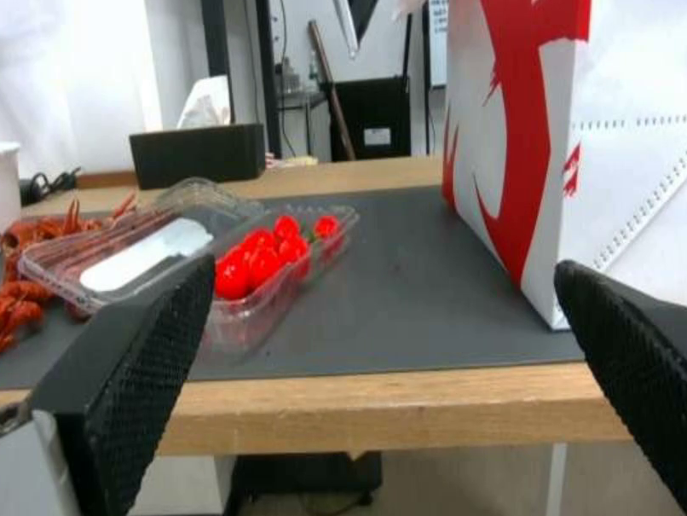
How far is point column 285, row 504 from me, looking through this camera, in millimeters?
1181

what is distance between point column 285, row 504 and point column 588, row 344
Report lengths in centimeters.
121.1

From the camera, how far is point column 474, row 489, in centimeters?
118.4

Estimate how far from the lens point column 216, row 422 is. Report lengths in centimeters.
23.1

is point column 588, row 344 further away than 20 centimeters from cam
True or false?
False

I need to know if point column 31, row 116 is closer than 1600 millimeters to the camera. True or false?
True

